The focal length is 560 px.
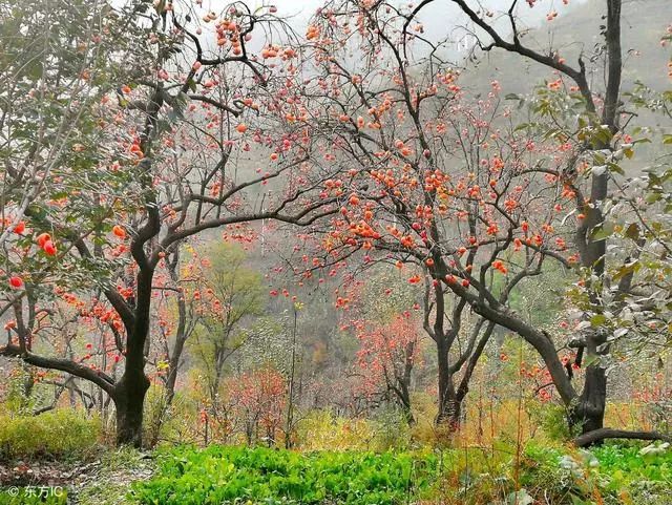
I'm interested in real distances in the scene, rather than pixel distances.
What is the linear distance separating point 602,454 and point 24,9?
17.6ft

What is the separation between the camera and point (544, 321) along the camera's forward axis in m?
19.1

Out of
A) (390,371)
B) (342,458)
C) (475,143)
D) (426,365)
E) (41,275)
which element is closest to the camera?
(41,275)

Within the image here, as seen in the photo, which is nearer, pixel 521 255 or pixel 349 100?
pixel 349 100

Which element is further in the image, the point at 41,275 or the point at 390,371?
the point at 390,371

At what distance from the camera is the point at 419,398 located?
15.7m

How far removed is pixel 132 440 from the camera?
20.2ft

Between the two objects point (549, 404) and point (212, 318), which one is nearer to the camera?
point (549, 404)

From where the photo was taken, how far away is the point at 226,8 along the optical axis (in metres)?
3.94

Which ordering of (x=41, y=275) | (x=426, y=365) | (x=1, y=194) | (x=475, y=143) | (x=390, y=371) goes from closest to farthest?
(x=1, y=194), (x=41, y=275), (x=475, y=143), (x=390, y=371), (x=426, y=365)

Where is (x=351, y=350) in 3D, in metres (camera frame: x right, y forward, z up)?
(0.66, 24.17, -4.24)

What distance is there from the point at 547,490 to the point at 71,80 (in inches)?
128

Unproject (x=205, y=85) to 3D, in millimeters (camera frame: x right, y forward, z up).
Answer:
(-1092, 4652, 1394)

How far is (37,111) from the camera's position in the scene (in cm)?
291

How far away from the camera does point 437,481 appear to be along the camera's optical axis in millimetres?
3055

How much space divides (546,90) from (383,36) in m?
1.72

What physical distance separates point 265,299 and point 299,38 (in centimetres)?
1798

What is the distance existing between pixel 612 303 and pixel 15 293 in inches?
135

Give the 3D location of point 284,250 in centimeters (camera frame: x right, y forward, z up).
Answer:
(-129, 1381, 5)

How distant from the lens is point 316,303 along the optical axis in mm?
25781

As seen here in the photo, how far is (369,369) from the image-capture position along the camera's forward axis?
19312 millimetres

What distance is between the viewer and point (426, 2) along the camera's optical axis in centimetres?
579

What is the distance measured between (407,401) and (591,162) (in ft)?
27.4
